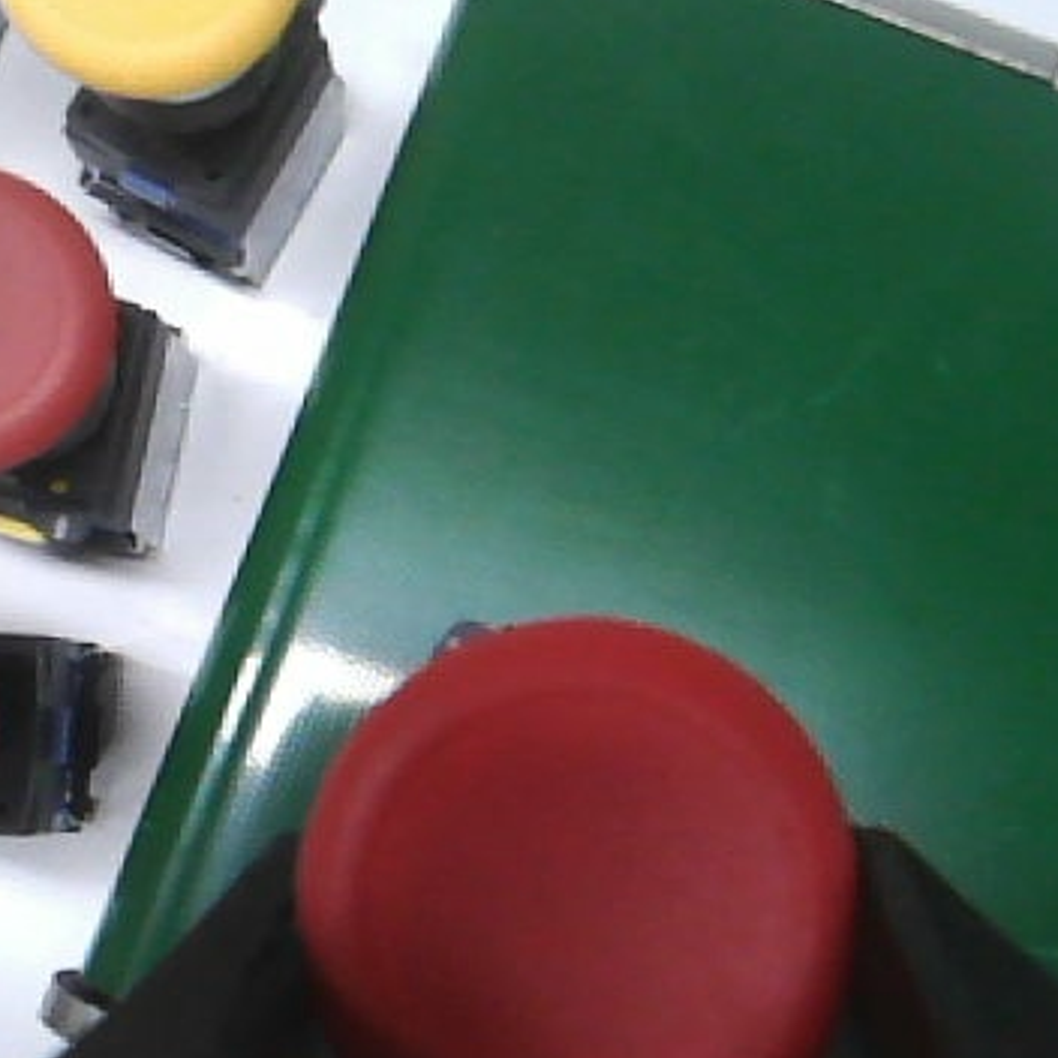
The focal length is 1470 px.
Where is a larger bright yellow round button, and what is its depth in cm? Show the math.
Position in the image: (154, 19)
Opposite edges: (13, 19), (287, 19)
Span in the image = 287 - 13 = 274 px
True span: about 3.3 cm
Distance = focal length * true span / span in the image = 1470 * 3.3 / 274 = 17.7 cm
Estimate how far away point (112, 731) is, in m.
0.24
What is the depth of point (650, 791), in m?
0.11
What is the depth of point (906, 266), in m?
0.19
